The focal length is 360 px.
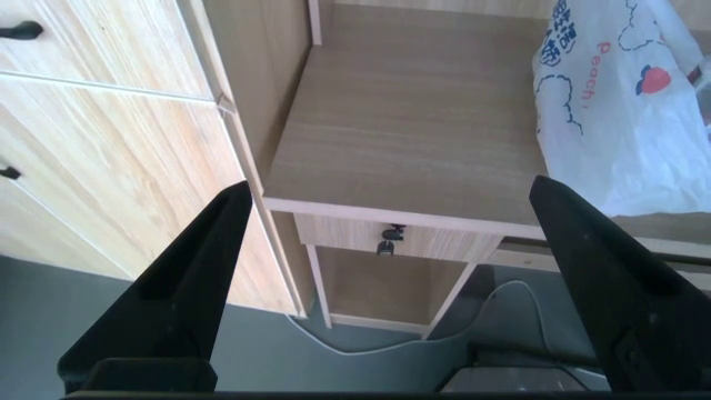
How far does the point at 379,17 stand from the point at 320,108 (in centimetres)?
26.2

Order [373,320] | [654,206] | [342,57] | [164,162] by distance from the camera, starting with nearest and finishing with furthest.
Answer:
[654,206] < [164,162] < [342,57] < [373,320]

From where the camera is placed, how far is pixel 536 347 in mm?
1004

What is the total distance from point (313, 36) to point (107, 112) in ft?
1.09

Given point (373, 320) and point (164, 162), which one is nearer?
point (164, 162)

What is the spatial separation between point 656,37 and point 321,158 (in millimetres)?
368

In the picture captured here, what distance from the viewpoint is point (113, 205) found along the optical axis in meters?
0.62

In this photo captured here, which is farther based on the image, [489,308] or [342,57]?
[489,308]

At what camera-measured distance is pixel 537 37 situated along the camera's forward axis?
648 millimetres

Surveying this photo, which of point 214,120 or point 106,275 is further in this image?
point 106,275

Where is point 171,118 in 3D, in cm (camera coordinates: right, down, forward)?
(-19.7, -10.0, 41.1)

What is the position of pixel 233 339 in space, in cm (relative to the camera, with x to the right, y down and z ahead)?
(-31.7, 36.0, 102.0)

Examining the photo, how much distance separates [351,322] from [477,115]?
676 mm

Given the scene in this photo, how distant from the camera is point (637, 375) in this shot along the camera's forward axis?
82mm

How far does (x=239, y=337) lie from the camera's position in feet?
3.35

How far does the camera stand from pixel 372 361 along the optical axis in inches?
38.80

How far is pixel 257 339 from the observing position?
1.02m

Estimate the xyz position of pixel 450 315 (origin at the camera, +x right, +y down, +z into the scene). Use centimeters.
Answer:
(28.8, 30.5, 105.5)

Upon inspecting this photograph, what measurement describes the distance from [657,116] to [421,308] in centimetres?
71.7

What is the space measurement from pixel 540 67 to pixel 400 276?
65.7 centimetres

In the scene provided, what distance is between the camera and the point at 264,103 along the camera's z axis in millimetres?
483

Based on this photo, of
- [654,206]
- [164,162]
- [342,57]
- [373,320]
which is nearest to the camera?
[654,206]

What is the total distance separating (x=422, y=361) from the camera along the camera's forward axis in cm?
98.5
